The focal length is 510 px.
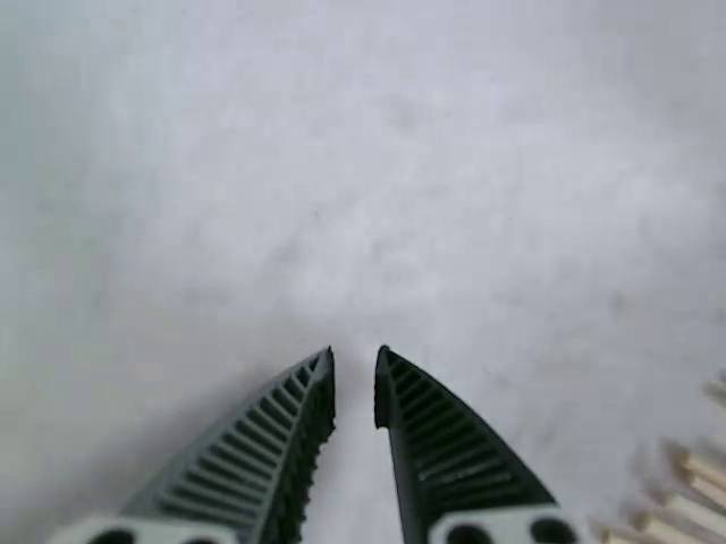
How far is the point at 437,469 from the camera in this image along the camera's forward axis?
93 mm

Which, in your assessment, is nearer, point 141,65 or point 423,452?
point 423,452

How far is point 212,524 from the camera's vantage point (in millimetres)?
74

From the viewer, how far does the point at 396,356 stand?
126 millimetres

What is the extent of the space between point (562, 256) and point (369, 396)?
0.072m

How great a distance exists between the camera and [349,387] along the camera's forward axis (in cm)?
13.7

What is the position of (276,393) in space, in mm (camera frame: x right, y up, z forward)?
(-18, -25, 107)

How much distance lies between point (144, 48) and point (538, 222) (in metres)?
0.130

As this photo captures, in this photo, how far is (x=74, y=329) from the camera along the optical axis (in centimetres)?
13.1

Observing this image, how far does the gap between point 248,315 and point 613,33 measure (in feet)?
0.519

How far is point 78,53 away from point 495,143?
12.8 cm

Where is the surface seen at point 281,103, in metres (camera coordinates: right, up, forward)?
(-0.025, 0.052, 0.156)

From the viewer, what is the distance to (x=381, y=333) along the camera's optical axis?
0.141m

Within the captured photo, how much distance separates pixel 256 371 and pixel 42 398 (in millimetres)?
52

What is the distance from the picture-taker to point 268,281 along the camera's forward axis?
0.463 ft

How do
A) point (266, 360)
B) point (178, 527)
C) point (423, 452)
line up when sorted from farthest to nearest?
point (266, 360) > point (423, 452) > point (178, 527)

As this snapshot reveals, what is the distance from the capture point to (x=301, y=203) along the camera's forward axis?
14.8 centimetres

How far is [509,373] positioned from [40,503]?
0.400 feet

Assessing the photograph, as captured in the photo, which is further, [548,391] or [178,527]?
[548,391]

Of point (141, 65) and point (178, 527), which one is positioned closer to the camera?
point (178, 527)

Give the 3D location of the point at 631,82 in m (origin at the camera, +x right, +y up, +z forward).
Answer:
(0.092, 0.065, 0.176)

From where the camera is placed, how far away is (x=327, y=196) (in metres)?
0.150

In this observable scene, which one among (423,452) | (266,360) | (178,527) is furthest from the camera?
(266,360)
